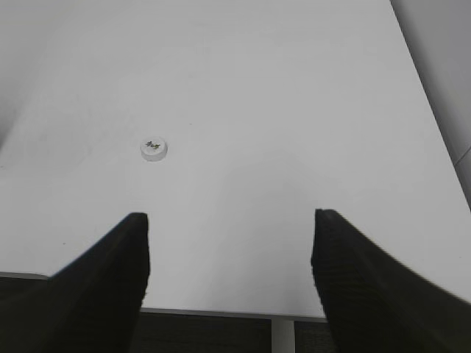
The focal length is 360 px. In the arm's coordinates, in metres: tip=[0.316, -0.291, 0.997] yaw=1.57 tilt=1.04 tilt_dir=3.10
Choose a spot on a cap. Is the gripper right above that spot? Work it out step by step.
Cap: pixel (153, 148)
Spot straight below the gripper: (208, 350)
Gap right in the picture ≈ -0.070 m
Gap up in the picture ≈ 0.210 m
Picture right, in the arm's axes = (cos(yaw), sin(yaw)) = (cos(1.57), sin(1.57)) = (0.001, 1.000)
Picture up, in the arm's axes = (-sin(yaw), cos(yaw)) = (-1.000, 0.001)
Move = gap right · picture right + gap up · picture up = -0.070 · (0.001, 1.000) + 0.210 · (-1.000, 0.001) = (-0.210, -0.070) m
Goal = tip + move = (0.316, -0.291) + (-0.210, -0.070) = (0.106, -0.361) m
Distance to move = √((-0.210)² + (-0.070)²) = 0.221 m
Lined up (within 0.02 m)? 0.221 ≥ 0.02, so no
